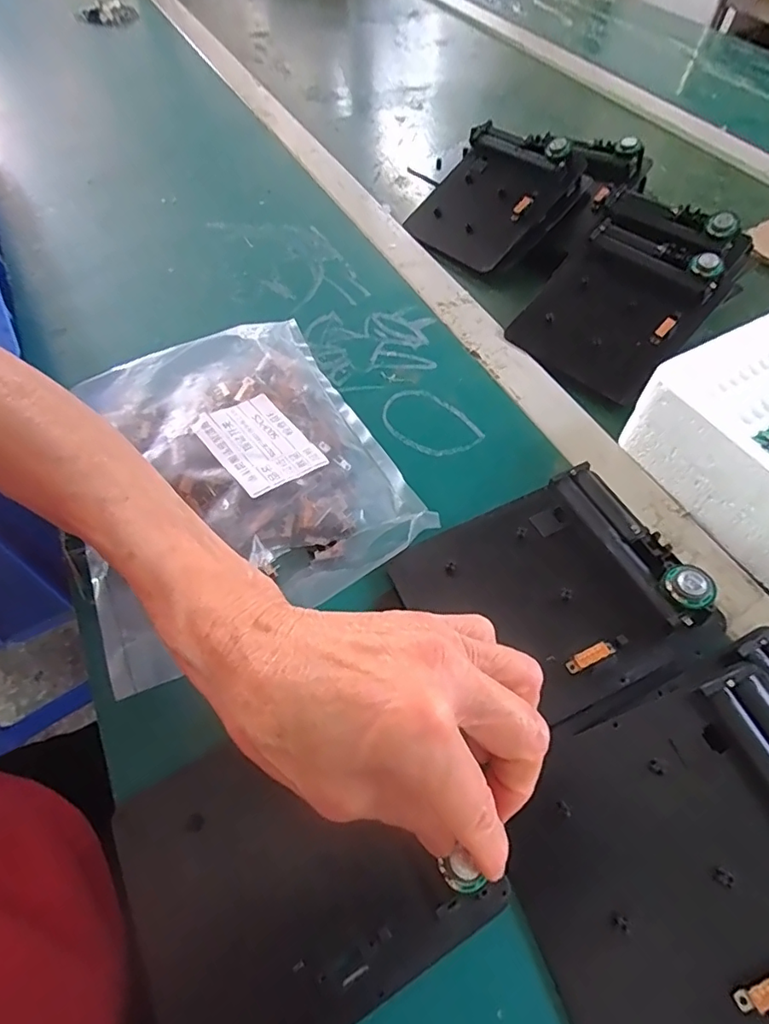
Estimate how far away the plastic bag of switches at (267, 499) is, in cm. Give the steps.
Opposite edges: (109, 680), (438, 513)
Physical span ≈ 21.4 cm
Apparent span = √((438 − 109)² + (680 − 513)²) = 369 px
Focal length ≈ 530 px
Distance from the camera = focal length × physical span ÷ apparent span = 530 × 21.4 ÷ 369 = 30.7 cm
